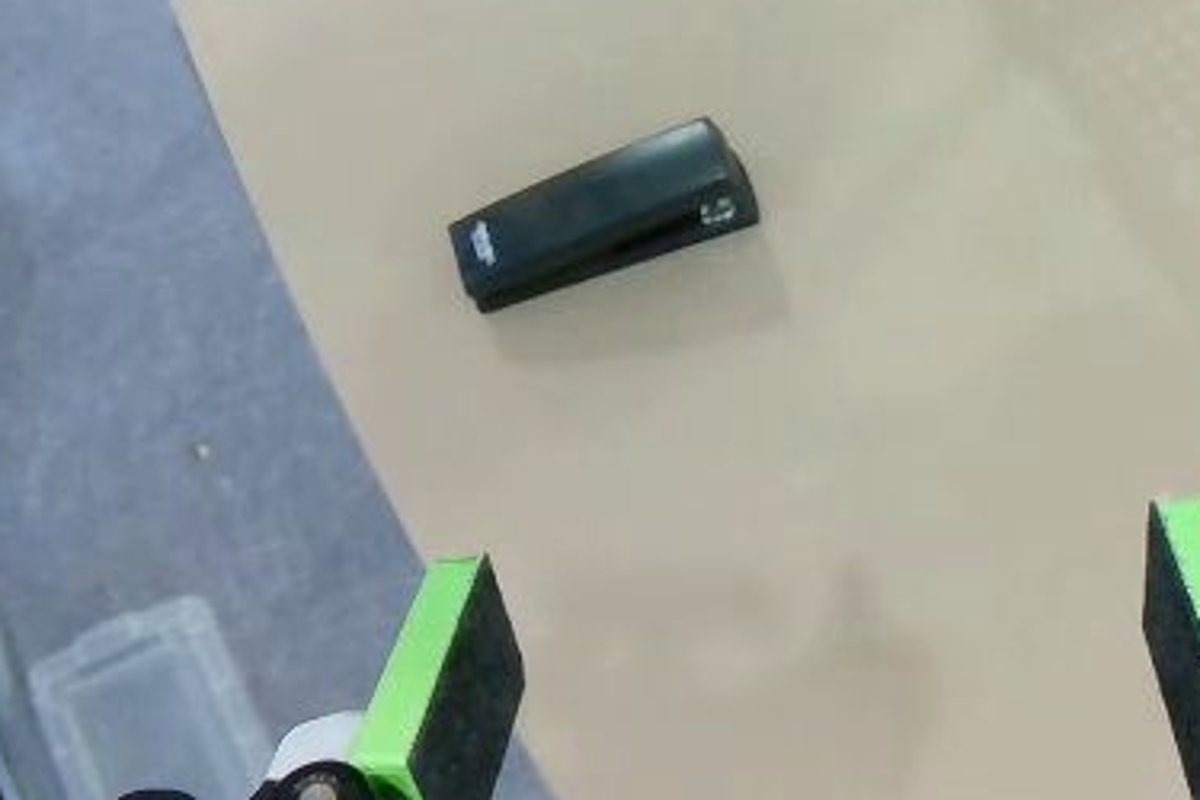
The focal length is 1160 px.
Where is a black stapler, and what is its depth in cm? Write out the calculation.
Pixel: (673, 193)
Endpoints: (459, 261), (741, 167)
Apparent size = sqrt((741 - 459)^2 + (261 - 167)^2) = 297 px
Physical size: about 11.4 cm
Depth = focal length * physical size / apparent size = 1160 * 11.4 / 297 = 44.5 cm
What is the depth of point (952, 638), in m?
0.42
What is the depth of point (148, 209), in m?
1.48
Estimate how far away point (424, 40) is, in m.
0.51
